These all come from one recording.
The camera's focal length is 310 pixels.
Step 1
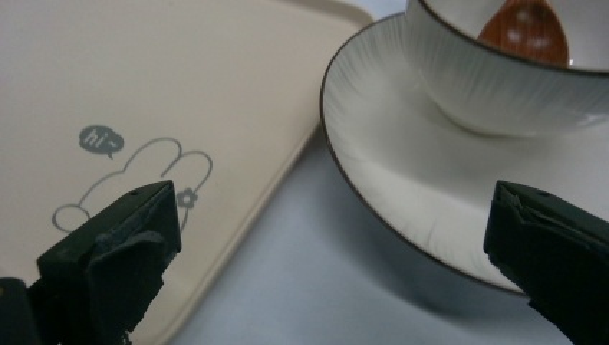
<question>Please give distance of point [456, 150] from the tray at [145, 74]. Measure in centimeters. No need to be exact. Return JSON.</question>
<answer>{"estimate_cm": 21}</answer>
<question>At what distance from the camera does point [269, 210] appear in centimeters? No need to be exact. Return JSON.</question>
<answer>{"estimate_cm": 16}</answer>
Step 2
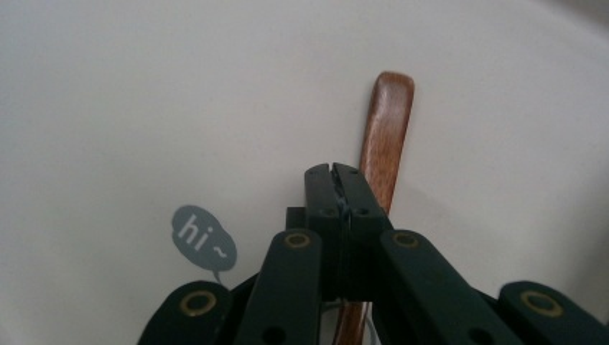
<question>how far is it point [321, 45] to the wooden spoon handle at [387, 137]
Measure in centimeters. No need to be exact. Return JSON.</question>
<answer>{"estimate_cm": 5}</answer>
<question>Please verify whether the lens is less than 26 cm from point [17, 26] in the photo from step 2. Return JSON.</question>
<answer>{"estimate": true}</answer>
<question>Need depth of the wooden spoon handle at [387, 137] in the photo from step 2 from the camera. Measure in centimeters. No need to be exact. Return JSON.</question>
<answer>{"estimate_cm": 13}</answer>
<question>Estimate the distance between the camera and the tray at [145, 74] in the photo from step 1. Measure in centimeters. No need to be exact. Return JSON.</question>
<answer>{"estimate_cm": 22}</answer>
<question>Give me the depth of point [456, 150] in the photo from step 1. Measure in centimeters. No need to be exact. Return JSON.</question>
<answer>{"estimate_cm": 17}</answer>
